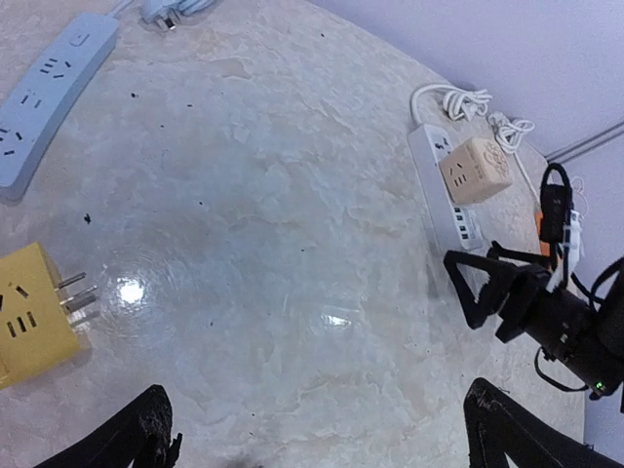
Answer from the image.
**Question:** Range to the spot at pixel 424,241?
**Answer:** Roughly 363 mm from the viewpoint.

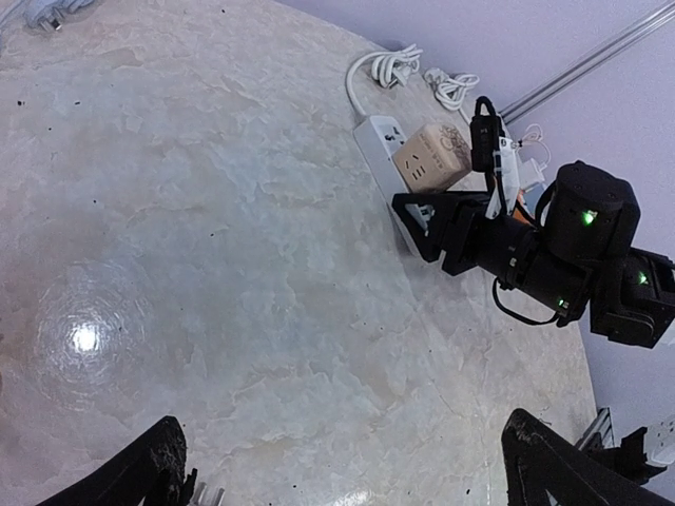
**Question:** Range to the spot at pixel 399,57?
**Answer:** Roughly 506 mm from the viewpoint.

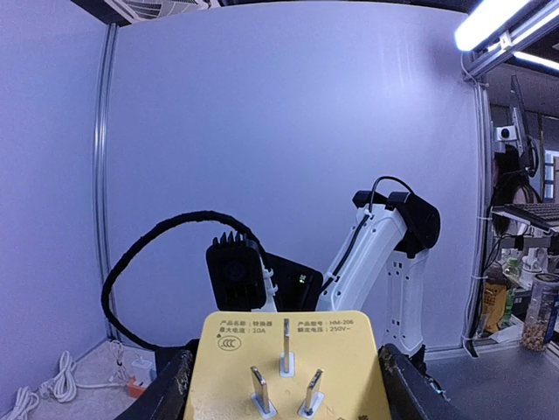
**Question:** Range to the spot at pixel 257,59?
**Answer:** Roughly 708 mm from the viewpoint.

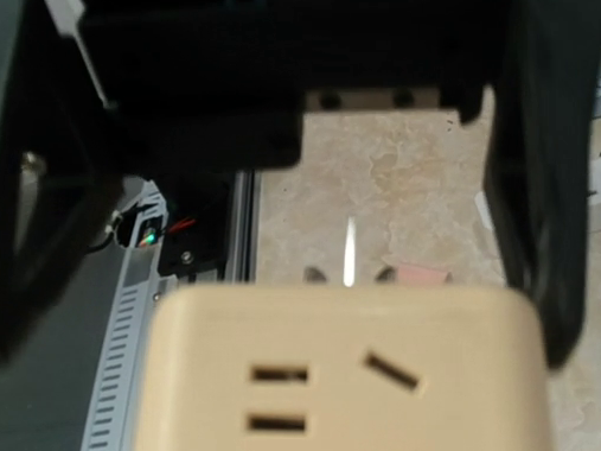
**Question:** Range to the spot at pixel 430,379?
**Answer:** Roughly 71 mm from the viewpoint.

